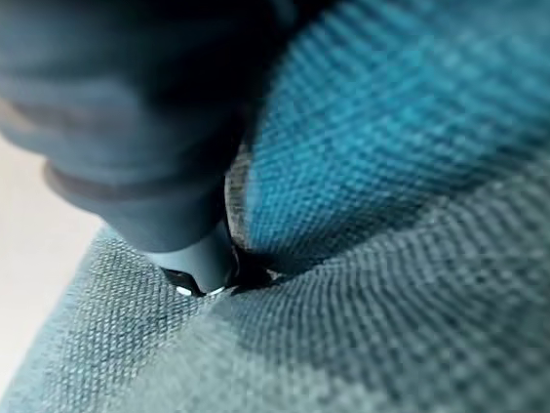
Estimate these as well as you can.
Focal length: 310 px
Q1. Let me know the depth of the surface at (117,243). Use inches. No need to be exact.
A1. roughly 4 inches

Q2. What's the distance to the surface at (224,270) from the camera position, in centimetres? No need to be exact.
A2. roughly 9 centimetres

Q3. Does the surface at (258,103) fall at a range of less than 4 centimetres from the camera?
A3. no

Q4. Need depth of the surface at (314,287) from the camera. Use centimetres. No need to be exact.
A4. roughly 8 centimetres

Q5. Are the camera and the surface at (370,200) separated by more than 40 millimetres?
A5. yes

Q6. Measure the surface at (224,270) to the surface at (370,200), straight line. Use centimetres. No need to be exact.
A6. roughly 5 centimetres

